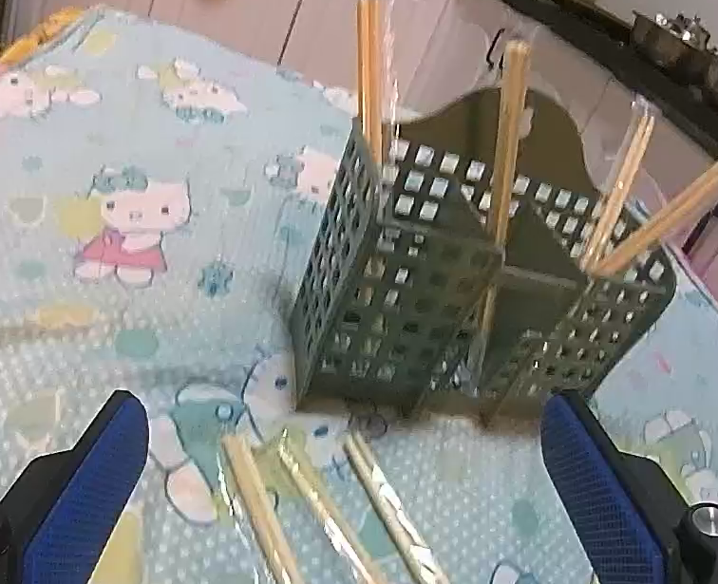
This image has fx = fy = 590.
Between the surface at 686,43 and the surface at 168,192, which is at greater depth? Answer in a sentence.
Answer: Depth comparison of the surface at 686,43 and the surface at 168,192: the farther is the surface at 686,43.
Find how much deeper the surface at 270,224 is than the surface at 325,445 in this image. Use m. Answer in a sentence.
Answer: The distance from the camera to the surface at 270,224 minus the distance to the surface at 325,445 comes out to 0.122 metres.
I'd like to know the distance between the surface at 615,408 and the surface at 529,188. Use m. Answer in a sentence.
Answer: A straight line from the surface at 615,408 to the surface at 529,188 would be 0.166 metres long.
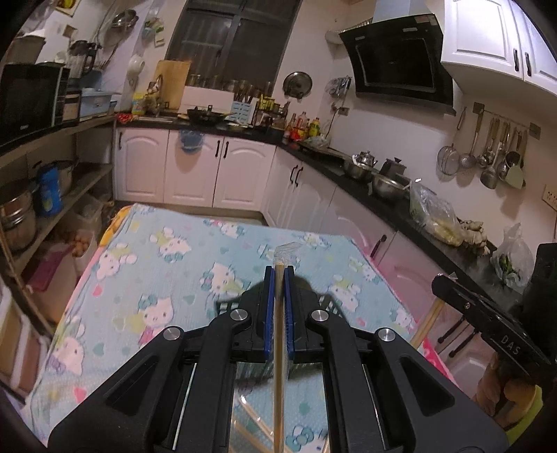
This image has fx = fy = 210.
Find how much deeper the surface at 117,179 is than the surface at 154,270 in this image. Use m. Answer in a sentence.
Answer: The distance from the camera to the surface at 117,179 minus the distance to the surface at 154,270 comes out to 0.866 metres.
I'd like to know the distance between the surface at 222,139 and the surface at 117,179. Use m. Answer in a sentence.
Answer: A straight line from the surface at 222,139 to the surface at 117,179 would be 0.871 metres long.
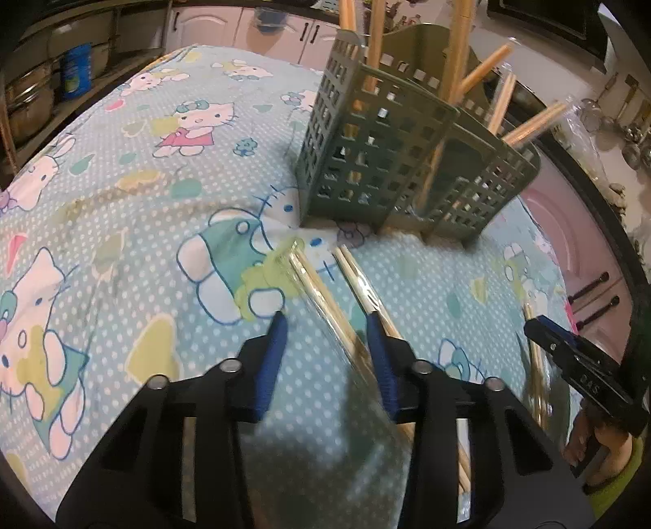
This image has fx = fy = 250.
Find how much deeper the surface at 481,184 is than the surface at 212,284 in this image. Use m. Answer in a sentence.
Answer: The distance from the camera to the surface at 481,184 minus the distance to the surface at 212,284 comes out to 0.038 metres.
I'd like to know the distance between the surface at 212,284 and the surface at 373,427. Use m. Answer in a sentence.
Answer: A straight line from the surface at 212,284 to the surface at 373,427 would be 0.109 metres long.
